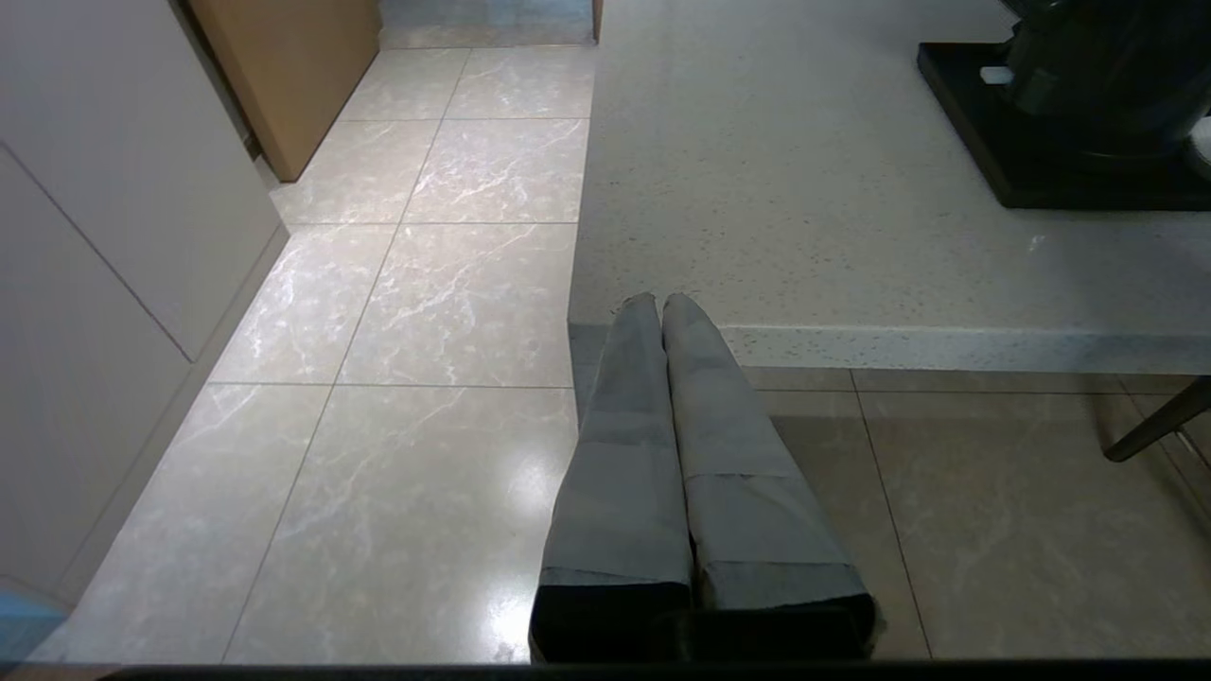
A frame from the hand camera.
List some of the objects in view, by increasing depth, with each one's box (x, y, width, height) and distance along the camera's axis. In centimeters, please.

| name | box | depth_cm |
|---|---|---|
| black kettle | [1000, 0, 211, 172] | 42.3 |
| black tray | [918, 43, 293, 168] | 43.8 |
| white cabinet | [0, 147, 190, 447] | 111.1 |
| white cabinet | [0, 0, 279, 360] | 115.1 |
| brown wooden door | [190, 0, 191, 182] | 188.6 |

